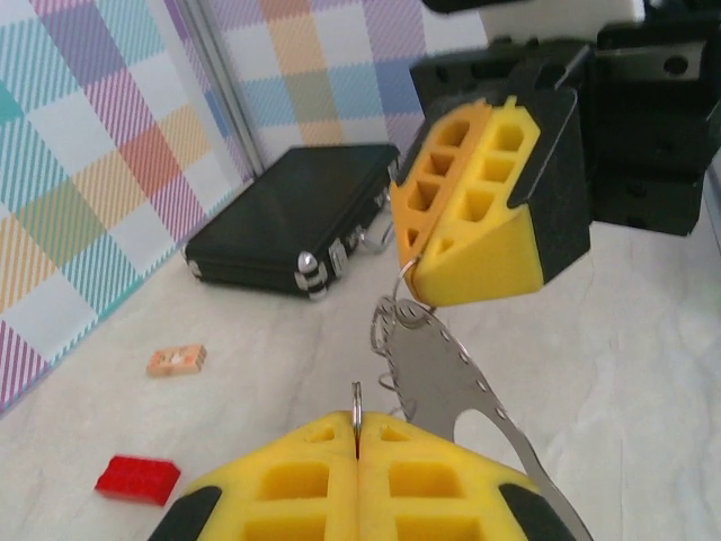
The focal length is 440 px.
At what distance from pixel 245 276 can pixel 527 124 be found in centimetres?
46.2

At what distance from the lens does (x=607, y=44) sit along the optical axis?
139 millimetres

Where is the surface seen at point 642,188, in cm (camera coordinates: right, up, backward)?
(9.9, 2.9, -15.0)

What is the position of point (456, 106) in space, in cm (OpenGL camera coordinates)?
(3.5, 5.7, -15.1)

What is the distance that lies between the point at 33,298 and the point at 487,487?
25.95 inches

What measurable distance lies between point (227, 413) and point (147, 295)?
11.02 inches

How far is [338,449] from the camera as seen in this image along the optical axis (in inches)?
2.93

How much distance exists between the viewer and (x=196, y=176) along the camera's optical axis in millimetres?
796

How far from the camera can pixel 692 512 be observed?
280 millimetres

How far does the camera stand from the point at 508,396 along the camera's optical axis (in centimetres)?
37.4

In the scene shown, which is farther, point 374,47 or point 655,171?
point 374,47

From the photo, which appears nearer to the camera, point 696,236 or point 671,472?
point 671,472

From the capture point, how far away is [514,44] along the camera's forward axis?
15.8 centimetres

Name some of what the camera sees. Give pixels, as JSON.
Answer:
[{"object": "keyring", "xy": [445, 373]}]

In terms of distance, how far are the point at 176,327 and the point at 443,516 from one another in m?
0.550

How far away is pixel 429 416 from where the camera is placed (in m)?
0.153

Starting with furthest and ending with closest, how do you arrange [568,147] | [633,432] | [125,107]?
[125,107] → [633,432] → [568,147]

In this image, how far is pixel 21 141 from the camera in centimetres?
54.2
